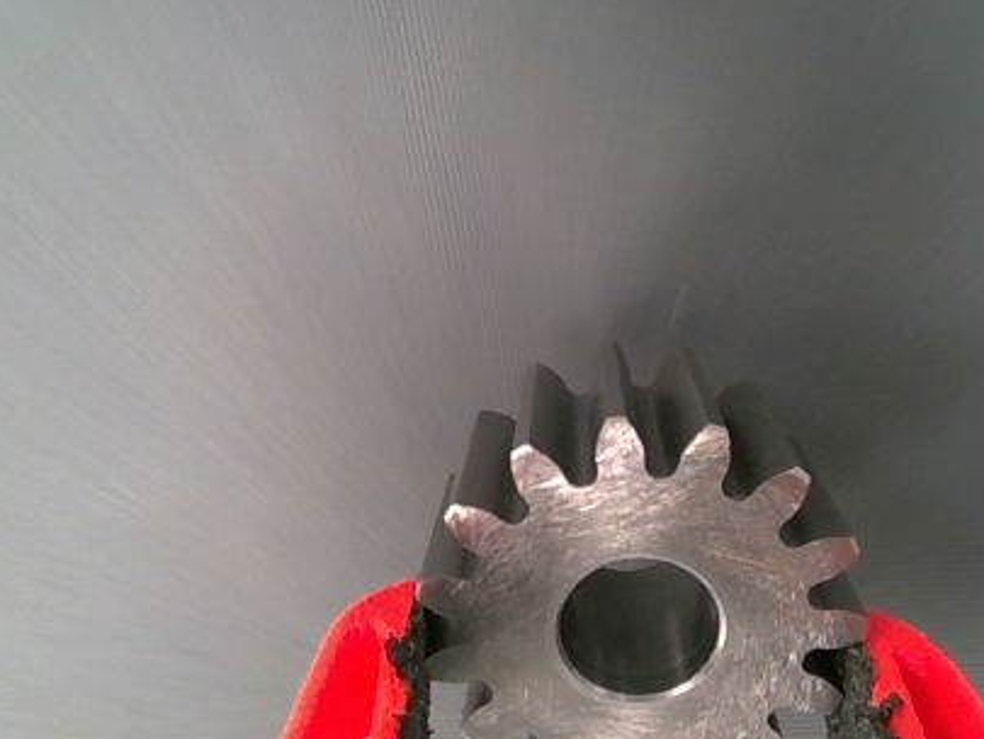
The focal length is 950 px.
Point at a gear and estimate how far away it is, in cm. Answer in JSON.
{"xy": [691, 611], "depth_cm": 9.5}
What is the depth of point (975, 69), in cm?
10.3
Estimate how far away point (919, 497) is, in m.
0.125
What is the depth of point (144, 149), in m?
0.115
